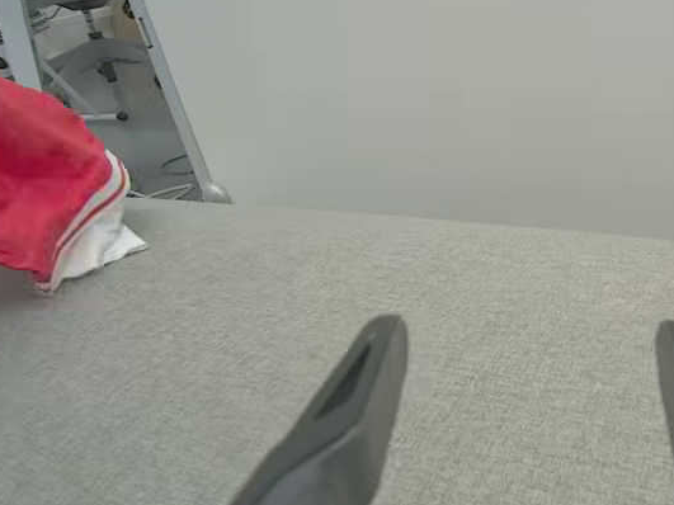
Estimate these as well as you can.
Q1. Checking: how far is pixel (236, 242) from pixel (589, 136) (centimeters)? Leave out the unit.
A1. 31.9

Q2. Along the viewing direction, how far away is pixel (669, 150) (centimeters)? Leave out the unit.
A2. 48.7

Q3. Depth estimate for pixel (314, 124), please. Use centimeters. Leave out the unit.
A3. 74.2

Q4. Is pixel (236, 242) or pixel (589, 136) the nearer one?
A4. pixel (236, 242)

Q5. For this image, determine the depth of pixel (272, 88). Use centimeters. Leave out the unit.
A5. 75.3

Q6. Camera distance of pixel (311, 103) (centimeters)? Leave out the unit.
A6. 72.7

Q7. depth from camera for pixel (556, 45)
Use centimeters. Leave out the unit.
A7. 51.0

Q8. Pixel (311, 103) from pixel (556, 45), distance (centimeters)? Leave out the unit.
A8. 30.2

